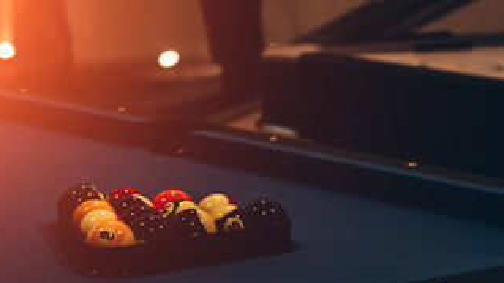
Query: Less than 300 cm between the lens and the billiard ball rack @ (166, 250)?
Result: yes
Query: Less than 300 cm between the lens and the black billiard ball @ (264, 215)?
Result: yes
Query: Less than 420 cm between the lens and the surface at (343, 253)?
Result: yes
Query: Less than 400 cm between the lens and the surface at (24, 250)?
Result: yes
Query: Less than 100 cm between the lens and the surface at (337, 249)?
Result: no
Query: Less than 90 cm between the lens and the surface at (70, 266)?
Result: no
